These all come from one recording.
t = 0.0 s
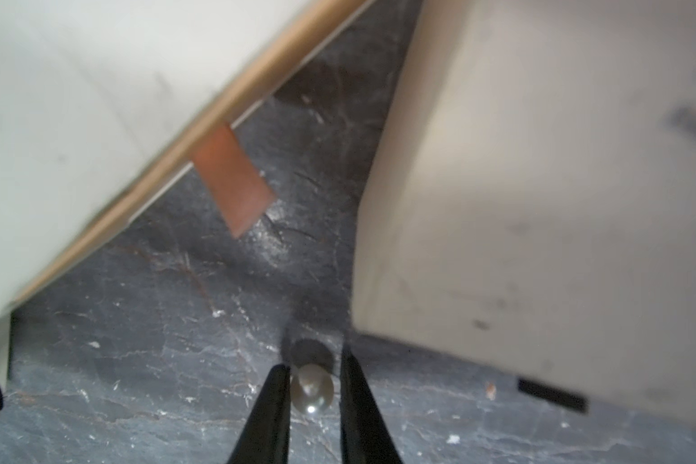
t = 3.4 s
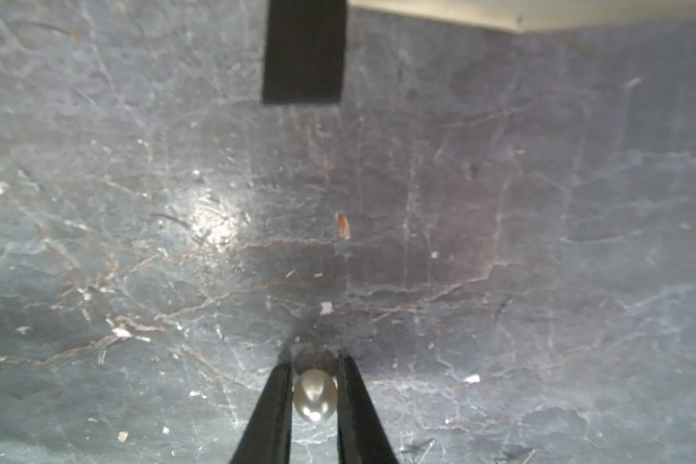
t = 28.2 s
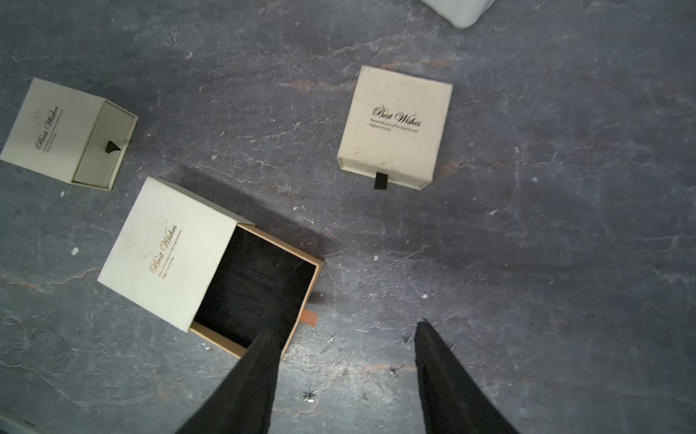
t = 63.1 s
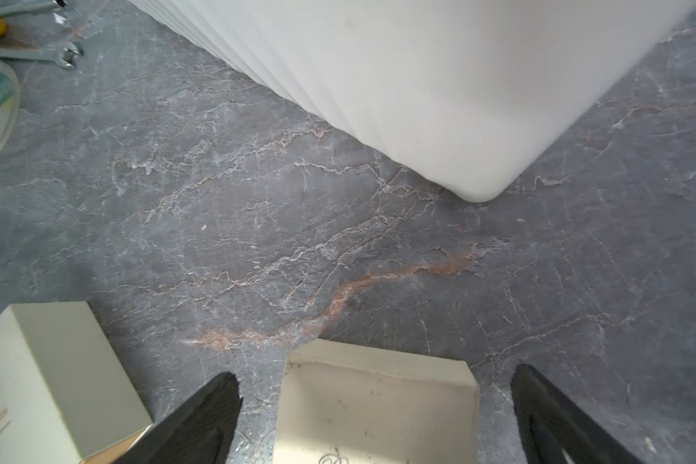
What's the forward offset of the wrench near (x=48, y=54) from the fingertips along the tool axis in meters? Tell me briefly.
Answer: That'd be 0.205m.
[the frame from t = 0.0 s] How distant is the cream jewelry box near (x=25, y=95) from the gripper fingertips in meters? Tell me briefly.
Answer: The gap is 0.094m.
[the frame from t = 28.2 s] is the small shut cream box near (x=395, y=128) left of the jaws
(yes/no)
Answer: no
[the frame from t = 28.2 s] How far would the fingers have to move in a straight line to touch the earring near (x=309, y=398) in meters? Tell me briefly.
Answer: The fingertips are 0.162m from the earring near (x=309, y=398).
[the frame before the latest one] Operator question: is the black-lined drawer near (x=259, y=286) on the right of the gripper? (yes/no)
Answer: no
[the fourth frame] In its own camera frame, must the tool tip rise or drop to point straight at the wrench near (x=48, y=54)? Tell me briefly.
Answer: I'd say up.
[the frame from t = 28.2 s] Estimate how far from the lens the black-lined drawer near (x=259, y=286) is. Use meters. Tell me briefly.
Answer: Approximately 0.212m.
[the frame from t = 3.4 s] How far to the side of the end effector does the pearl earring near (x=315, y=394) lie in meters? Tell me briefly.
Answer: Should be 0.001m to the right.
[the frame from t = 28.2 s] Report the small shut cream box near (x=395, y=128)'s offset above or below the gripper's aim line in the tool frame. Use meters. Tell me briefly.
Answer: 0.055m up.
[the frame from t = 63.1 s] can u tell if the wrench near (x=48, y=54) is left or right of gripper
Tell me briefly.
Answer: For the wrench near (x=48, y=54), it's left.
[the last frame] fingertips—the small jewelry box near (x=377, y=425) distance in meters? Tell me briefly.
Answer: Approximately 0.021m.
